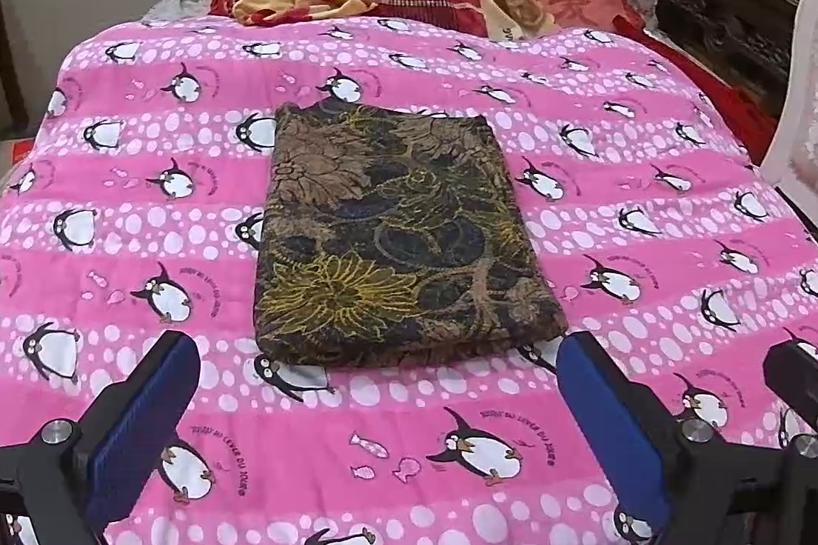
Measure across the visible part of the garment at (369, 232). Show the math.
Physical span ≈ 20.9 cm
Edge pixels: (262, 232), (525, 232)
Span in the image = 525 − 262 = 263 px
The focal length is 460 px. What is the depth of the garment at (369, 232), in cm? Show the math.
Depth = focal length × physical span ÷ span in the image = 460 × 20.9 ÷ 263 = 36.6 cm
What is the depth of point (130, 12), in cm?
132.1
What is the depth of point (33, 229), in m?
0.347
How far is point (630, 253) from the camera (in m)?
0.387
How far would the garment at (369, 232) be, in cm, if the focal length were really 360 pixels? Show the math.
Depth = focal length × physical span ÷ span in the image = 360 × 20.9 ÷ 263 = 28.6 cm
